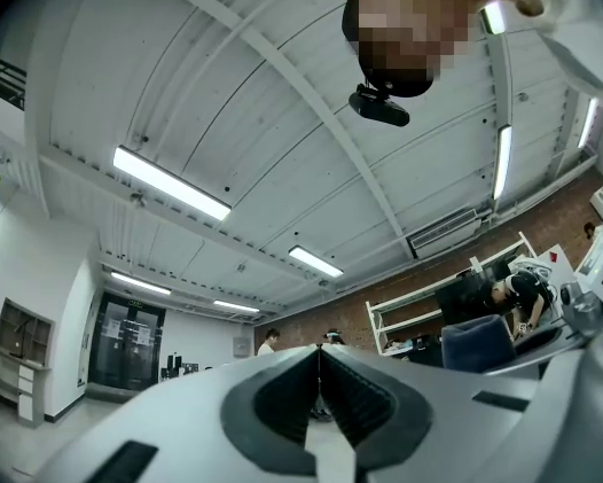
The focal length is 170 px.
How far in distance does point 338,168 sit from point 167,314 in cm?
533.0

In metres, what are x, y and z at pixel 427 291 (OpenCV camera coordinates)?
(2.190, 0.849, 2.508)

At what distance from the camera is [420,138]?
1.53m

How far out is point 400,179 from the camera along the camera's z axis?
77.18 inches

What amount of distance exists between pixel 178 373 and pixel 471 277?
511.1 centimetres

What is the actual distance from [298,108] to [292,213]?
49.99 inches

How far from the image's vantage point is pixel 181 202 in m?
1.97

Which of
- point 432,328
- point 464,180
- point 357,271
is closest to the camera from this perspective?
point 464,180

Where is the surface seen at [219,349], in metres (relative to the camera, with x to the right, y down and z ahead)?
(-2.535, 3.169, 4.425)

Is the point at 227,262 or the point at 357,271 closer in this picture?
the point at 227,262

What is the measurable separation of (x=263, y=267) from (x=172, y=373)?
2845 millimetres

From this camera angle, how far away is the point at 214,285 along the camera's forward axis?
12.452 ft

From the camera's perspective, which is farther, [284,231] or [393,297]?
[393,297]

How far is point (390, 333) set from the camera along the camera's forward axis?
292.0 cm

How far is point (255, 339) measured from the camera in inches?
200.84

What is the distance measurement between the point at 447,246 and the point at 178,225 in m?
4.50

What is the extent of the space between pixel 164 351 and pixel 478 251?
24.573 feet

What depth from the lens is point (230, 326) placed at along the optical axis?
16.659ft

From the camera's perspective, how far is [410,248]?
2972 mm

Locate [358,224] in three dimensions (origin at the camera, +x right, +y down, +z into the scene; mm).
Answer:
(868, -275, 2590)

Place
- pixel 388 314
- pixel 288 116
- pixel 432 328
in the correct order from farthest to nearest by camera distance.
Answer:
pixel 388 314, pixel 432 328, pixel 288 116

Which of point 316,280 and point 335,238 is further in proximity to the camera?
point 316,280

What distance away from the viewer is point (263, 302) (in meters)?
4.80
